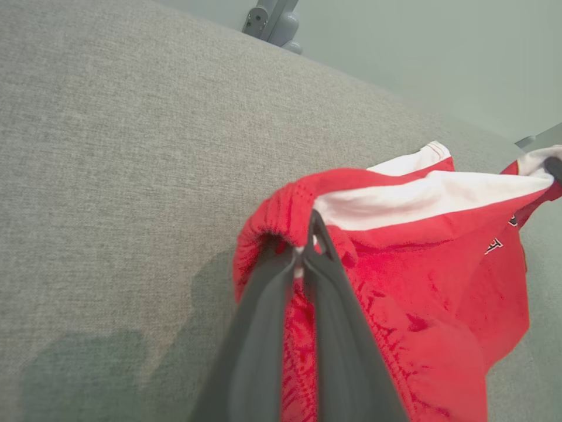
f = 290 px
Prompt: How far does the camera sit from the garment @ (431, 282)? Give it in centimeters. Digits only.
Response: 20.7

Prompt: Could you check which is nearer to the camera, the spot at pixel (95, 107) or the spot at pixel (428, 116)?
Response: spot at pixel (95, 107)

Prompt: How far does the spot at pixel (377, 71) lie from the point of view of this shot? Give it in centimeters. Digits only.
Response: 65.0

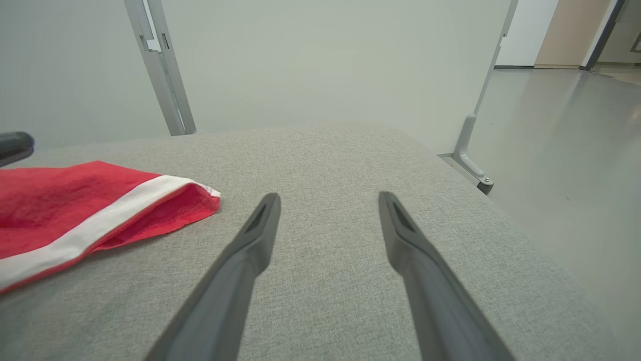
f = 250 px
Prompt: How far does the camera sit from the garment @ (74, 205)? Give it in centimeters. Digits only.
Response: 21.6

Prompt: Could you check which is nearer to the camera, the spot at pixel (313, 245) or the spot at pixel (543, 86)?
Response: spot at pixel (313, 245)

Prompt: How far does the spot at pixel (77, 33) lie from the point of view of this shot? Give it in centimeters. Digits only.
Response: 54.1

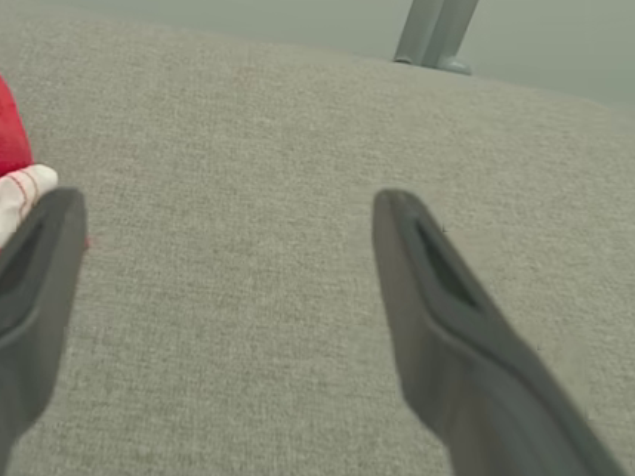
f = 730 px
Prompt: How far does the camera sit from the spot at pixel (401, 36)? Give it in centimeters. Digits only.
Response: 76.2

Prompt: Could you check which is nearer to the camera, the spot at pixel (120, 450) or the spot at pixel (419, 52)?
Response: spot at pixel (120, 450)

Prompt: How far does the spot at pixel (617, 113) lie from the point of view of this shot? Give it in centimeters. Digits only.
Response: 47.1

